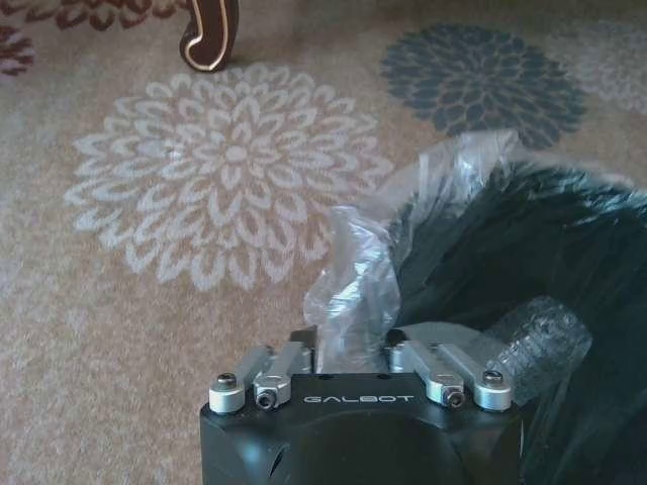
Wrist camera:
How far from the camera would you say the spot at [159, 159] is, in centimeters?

Approx. 56.6cm

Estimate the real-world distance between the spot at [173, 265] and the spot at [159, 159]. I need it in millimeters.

Approx. 181mm

